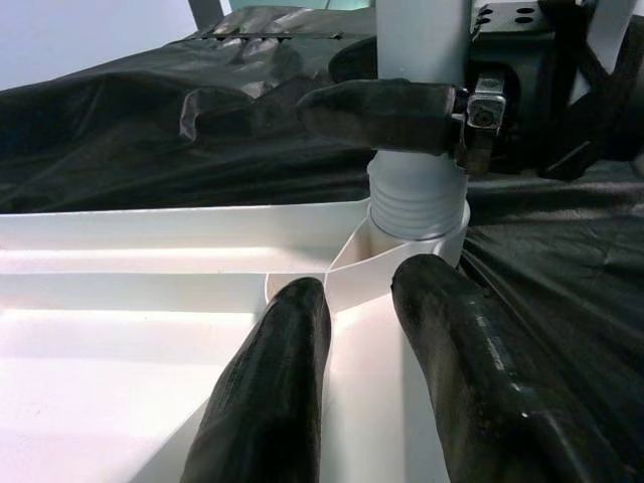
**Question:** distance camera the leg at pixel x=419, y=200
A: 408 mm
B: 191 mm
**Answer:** B

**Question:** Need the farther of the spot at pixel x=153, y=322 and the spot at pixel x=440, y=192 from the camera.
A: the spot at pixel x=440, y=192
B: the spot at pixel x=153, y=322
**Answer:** B

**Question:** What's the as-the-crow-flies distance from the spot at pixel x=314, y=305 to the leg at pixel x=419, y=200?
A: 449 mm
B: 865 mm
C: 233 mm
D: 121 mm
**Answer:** D

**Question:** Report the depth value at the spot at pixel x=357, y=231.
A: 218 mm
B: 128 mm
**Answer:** A

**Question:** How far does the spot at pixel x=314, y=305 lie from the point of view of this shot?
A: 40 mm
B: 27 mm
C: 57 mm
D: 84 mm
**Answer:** D

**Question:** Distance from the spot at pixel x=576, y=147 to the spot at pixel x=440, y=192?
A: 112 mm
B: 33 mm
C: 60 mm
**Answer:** C

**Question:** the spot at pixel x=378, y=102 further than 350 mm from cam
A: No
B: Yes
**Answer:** A

